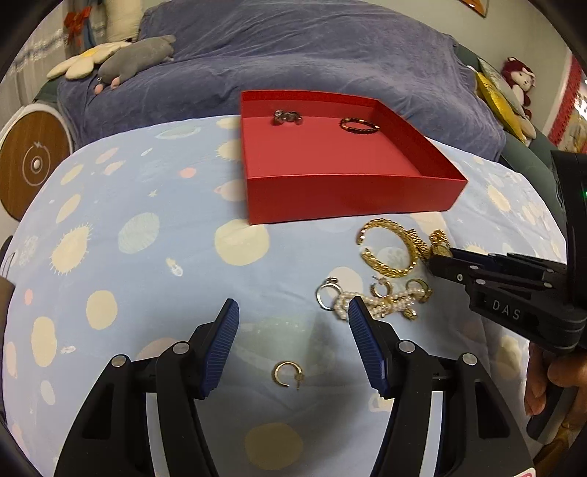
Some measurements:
[request] I'd like the distance from the camera to the spot at pixel (x=472, y=283). Report lengths in cm. Just the number.
[reply] 11.5
[request] camera to the spot at pixel (x=172, y=415) distance pls
Report lengths in cm. Just the number.
[reply] 4.3
[request] Of the spot at pixel (x=347, y=80) and the spot at pixel (x=288, y=197), is the latter farther from the camera? Write 1 for yes and 0 for no.
[reply] 0
[request] Where along the depth axis is the spot at pixel (x=396, y=344), counting from the camera in cm? Just the number.
[reply] 7.6
[request] Could you figure out which of the spot at pixel (x=363, y=143) and the spot at pixel (x=394, y=91) is farther away?
[reply] spot at pixel (x=394, y=91)
